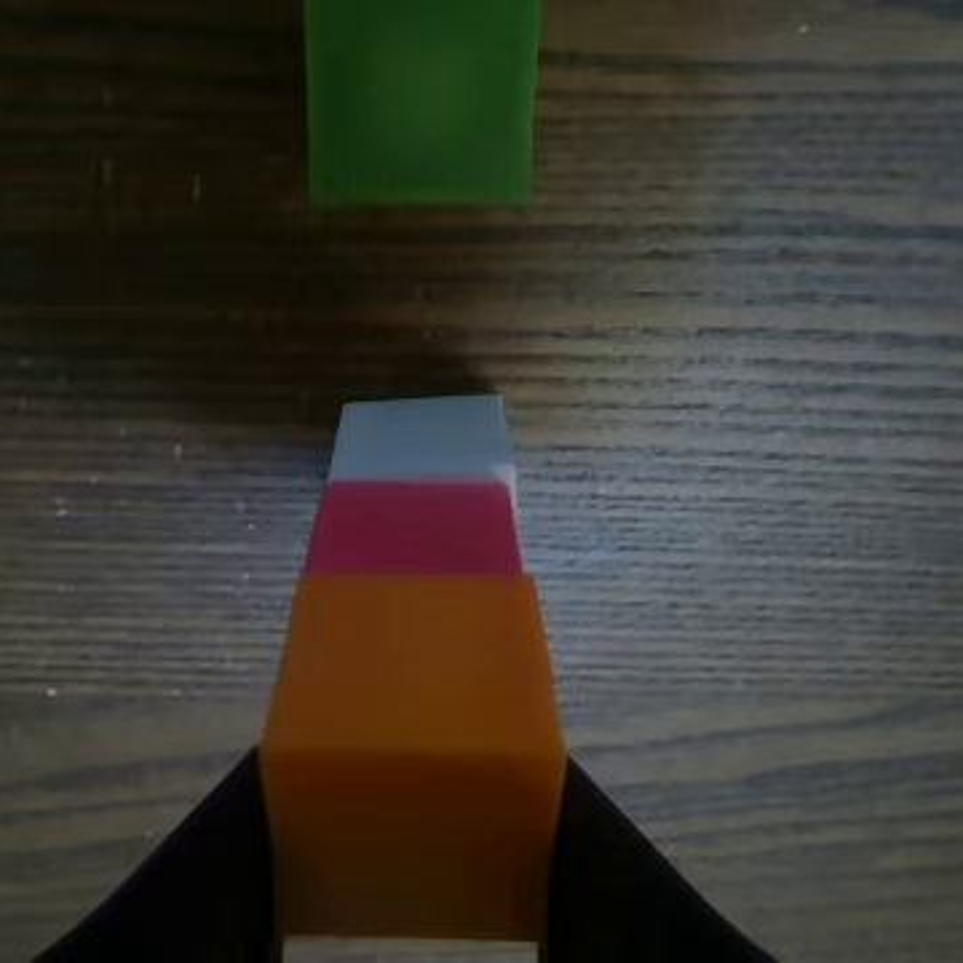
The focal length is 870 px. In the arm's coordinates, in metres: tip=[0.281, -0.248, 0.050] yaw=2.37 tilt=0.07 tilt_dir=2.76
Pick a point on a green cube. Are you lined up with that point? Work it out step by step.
Green cube: at (421, 100)
Spot straight below the gripper: (403, 804)
Gap right in the image ≈ 0.004 m
Gap up in the image ≈ 0.071 m
Image right, in the arm's axes = (cos(yaw), sin(yaw)) = (cos(2.37), sin(2.37)) = (-0.717, 0.697)
Image up, in the arm's axes = (-sin(yaw), cos(yaw)) = (-0.697, -0.717)
Move = gap right * image right + gap up * image up = 0.004 * (-0.717, 0.697) + 0.071 * (-0.697, -0.717) = (-0.052, -0.048) m
New position = tip + move = (0.281, -0.248) + (-0.052, -0.048) = (0.229, -0.296) m
Distance to move = sqrt((-0.052)^2 + (-0.048)^2) = 0.071 m
Lined up (within 0.02 m)? 0.071 >= 0.02, so no
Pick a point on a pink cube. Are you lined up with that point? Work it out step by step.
Pink cube: at (418, 525)
Spot straight below the gripper: (403, 804)
Gap right in the image ≈ 0.002 m
Gap up in the image ≈ 0.023 m
Image right, in the arm's axes = (cos(yaw), sin(yaw)) = (cos(2.37), sin(2.37)) = (-0.717, 0.697)
Image up, in the arm's axes = (-sin(yaw), cos(yaw)) = (-0.697, -0.717)
Move = gap right * image right + gap up * image up = 0.002 * (-0.717, 0.697) + 0.023 * (-0.697, -0.717) = (-0.017, -0.015) m
New position = tip + move = (0.281, -0.248) + (-0.017, -0.015) = (0.264, -0.263) m
Distance to move = sqrt((-0.017)^2 + (-0.015)^2) = 0.023 m
Lined up (within 0.02 m)? 0.023 >= 0.02, so no
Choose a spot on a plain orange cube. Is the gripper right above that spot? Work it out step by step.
Plain orange cube: at (418, 680)
Spot straight below the gripper: (403, 804)
Gap right in the image ≈ 0.002 m
Gap up in the image ≈ 0.021 m
Image right, in the arm's axes = (cos(yaw), sin(yaw)) = (cos(2.37), sin(2.37)) = (-0.717, 0.697)
Image up, in the arm's axes = (-sin(yaw), cos(yaw)) = (-0.697, -0.717)
Move = gap right * image right + gap up * image up = 0.002 * (-0.717, 0.697) + 0.021 * (-0.697, -0.717) = (-0.016, -0.014) m
New position = tip + move = (0.281, -0.248) + (-0.016, -0.014) = (0.265, -0.262) m
Distance to move = sqrt((-0.016)^2 + (-0.014)^2) = 0.021 m
Lined up (within 0.02 m)? 0.021 >= 0.02, so no
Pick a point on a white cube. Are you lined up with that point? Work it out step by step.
White cube: at (421, 437)
Spot straight below the gripper: (403, 804)
Gap right in the image ≈ 0.003 m
Gap up in the image ≈ 0.025 m
Image right, in the arm's axes = (cos(yaw), sin(yaw)) = (cos(2.37), sin(2.37)) = (-0.717, 0.697)
Image up, in the arm's axes = (-sin(yaw), cos(yaw)) = (-0.697, -0.717)
Move = gap right * image right + gap up * image up = 0.003 * (-0.717, 0.697) + 0.025 * (-0.697, -0.717) = (-0.020, -0.016) m
New position = tip + move = (0.281, -0.248) + (-0.020, -0.016) = (0.261, -0.264) m
Distance to move = sqrt((-0.020)^2 + (-0.016)^2) = 0.026 m
Lined up (within 0.02 m)? 0.026 >= 0.02, so no
